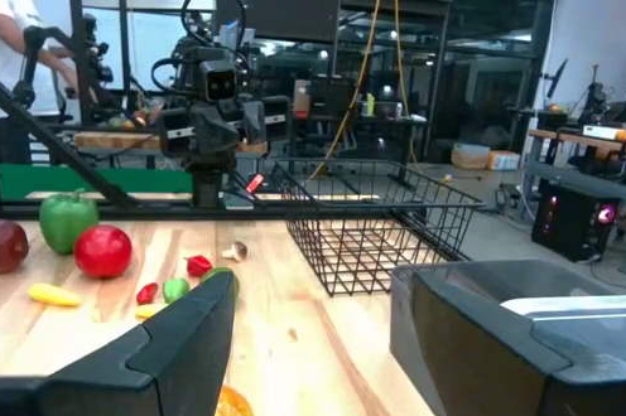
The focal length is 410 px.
- From the camera's view, to catch the red pepper @ (200, 265) before it topples sideways into the yellow produce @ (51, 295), put the support on its right or left side?
Options: right | left
- left
- Drawing a vertical divider line midway between the red pepper @ (200, 265) and the yellow produce, which side of it is the red pepper @ (200, 265) on, right or left?
Options: right | left
- right
